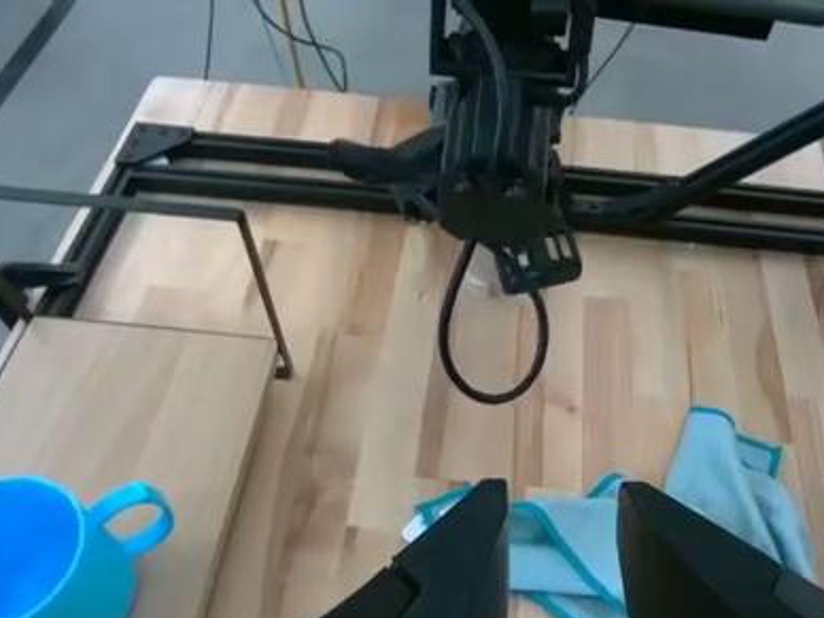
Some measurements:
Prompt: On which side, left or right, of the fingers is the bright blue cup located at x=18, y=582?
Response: Left.

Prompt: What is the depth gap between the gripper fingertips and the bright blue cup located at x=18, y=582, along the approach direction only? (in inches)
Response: ~9.8 inches.

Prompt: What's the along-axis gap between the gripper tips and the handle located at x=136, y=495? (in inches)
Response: ~10.1 inches.

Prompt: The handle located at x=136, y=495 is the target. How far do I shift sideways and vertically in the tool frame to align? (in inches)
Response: Left by 8.8 inches, down by 5.5 inches.

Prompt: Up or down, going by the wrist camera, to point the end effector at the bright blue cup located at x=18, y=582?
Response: Down.

